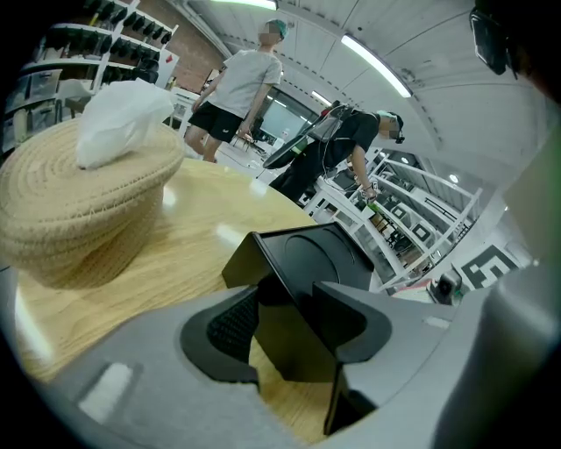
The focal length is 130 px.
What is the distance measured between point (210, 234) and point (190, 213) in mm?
45

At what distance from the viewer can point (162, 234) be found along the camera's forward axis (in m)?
0.12

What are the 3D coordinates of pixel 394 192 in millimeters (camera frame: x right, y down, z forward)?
(2181, -569, 2081)

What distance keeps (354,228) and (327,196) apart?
1.517ft

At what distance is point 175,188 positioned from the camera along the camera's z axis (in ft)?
0.59

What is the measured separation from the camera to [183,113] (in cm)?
109.7

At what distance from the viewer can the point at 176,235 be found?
0.450 feet

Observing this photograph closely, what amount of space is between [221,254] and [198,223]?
0.06 meters

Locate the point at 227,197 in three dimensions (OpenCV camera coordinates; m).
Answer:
(-0.109, -0.048, 0.251)

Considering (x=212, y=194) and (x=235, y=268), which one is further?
(x=212, y=194)

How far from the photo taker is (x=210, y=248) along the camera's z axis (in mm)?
158

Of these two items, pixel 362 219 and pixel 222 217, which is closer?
pixel 222 217

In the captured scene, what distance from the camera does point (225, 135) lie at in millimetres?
944

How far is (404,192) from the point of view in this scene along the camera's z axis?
65.31 inches

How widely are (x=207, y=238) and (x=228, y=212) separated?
0.234ft

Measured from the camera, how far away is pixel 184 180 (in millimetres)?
206

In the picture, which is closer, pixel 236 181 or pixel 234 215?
pixel 234 215
